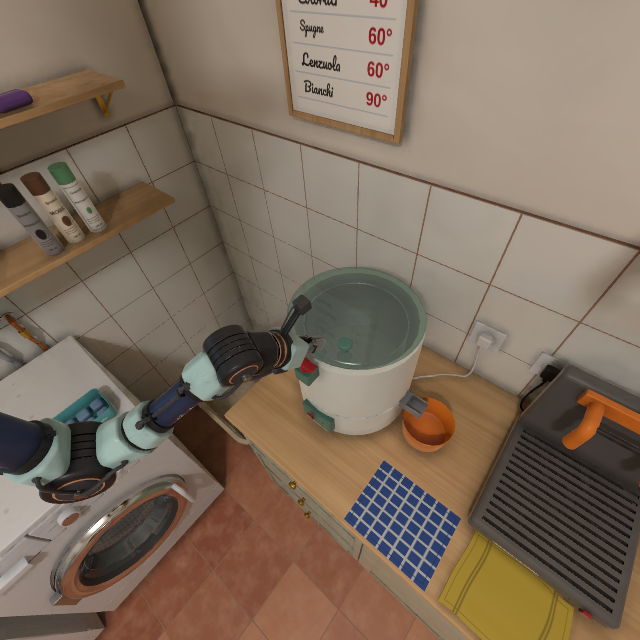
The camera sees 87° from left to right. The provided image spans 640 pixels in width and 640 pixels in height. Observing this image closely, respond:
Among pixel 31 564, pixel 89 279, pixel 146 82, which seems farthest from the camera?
pixel 89 279

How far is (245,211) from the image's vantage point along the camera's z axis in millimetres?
1357

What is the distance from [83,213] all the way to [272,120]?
0.61 metres

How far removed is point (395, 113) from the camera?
0.71m

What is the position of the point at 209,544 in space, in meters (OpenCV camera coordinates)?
(-0.505, 1.026, 1.546)

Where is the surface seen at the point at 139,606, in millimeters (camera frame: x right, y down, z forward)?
(-758, 1203, 1420)

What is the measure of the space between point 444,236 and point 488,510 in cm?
65.9

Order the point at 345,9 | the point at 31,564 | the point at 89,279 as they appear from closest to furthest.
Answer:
1. the point at 345,9
2. the point at 31,564
3. the point at 89,279

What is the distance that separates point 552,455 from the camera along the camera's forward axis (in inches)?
33.90

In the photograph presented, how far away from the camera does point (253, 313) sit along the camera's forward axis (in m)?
2.03

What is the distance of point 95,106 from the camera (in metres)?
1.04

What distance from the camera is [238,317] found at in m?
2.04

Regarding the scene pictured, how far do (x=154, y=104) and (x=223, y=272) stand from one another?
30.87 inches

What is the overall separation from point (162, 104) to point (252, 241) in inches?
22.30

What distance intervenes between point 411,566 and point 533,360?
589mm

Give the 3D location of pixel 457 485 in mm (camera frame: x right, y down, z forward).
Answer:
(354, 426, 870)

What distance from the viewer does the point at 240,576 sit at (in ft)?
4.80

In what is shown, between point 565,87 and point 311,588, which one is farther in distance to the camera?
point 311,588

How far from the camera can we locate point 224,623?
1.37 meters

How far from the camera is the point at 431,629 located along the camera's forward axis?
3.958ft

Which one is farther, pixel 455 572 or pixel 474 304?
pixel 474 304

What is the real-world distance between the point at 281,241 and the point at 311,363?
2.458 ft

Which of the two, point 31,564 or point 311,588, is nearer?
point 31,564
